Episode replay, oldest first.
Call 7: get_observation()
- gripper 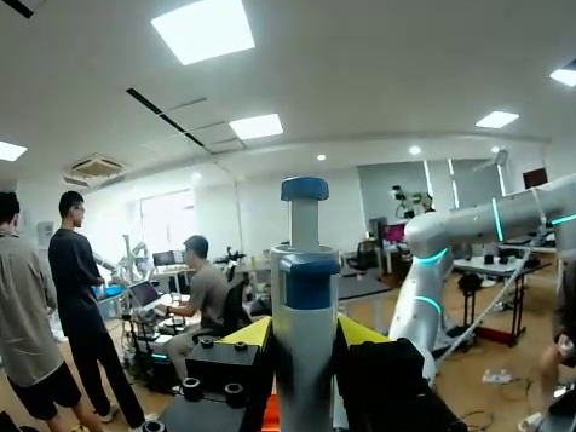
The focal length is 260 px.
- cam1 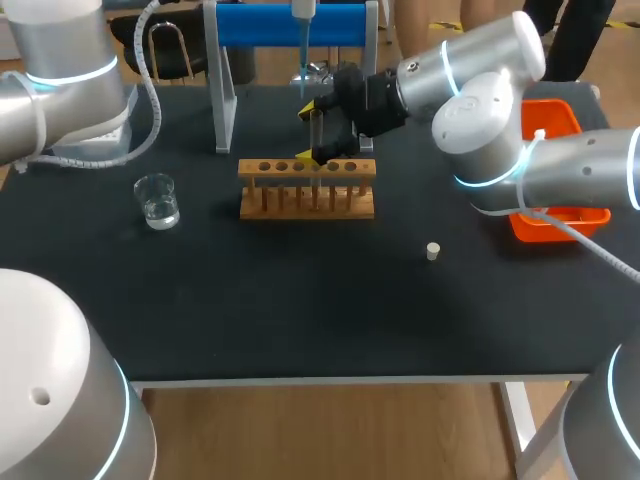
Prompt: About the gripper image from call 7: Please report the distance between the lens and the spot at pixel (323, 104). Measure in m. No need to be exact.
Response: 2.8

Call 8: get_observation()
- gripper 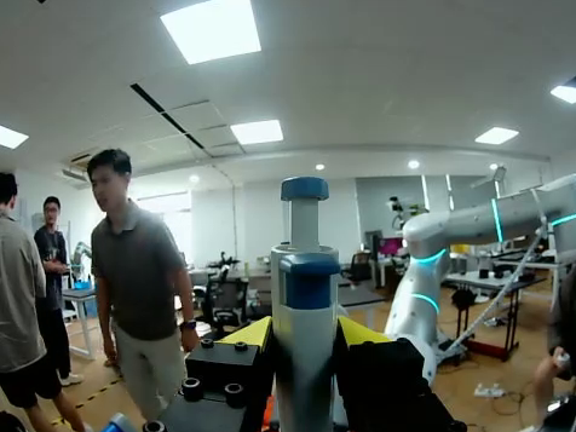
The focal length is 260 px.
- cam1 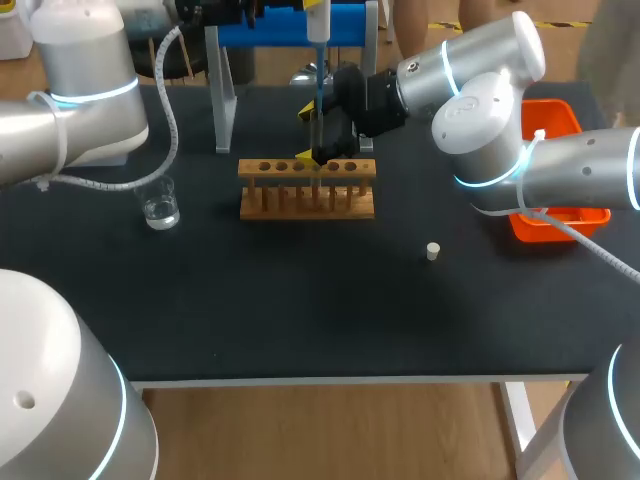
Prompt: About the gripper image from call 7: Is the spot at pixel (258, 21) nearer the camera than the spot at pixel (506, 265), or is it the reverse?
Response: spot at pixel (258, 21)

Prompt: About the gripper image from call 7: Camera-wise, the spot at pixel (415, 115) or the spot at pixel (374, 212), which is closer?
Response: spot at pixel (415, 115)

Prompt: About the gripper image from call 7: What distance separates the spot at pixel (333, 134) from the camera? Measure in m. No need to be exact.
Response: 3.8

